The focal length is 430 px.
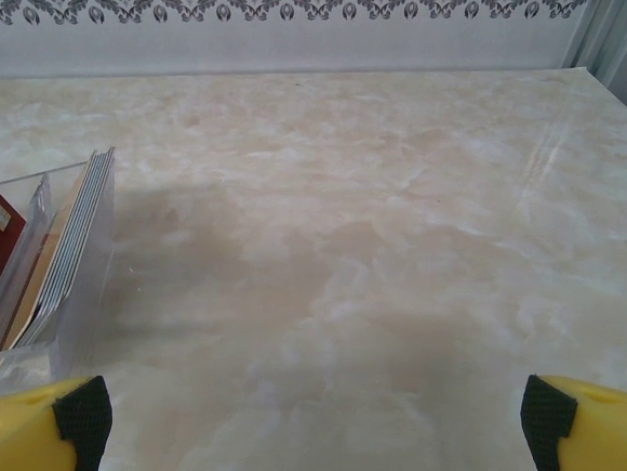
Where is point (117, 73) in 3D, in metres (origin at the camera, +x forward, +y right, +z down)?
(0.426, -0.197, -0.163)

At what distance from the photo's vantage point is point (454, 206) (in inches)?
10.78

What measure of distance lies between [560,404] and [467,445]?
4.26 inches

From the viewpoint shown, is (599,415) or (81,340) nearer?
(599,415)

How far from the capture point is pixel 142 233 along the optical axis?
10.10 inches

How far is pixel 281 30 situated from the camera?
41.1cm

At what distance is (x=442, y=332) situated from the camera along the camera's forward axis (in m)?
0.209

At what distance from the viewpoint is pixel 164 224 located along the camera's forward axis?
0.262m

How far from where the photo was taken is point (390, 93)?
37.8 cm

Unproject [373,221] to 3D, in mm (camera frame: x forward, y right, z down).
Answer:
(264, 37, -9)

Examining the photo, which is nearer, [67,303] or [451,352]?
[67,303]

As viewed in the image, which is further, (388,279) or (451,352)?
(388,279)

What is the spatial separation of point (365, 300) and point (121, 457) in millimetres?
130

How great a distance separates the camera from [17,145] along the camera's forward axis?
1.053 feet

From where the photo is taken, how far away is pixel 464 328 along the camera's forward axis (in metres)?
0.210

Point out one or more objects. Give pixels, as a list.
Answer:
- clear stand (83, 282)

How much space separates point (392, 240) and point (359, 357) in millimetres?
80

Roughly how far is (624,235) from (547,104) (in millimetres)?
160
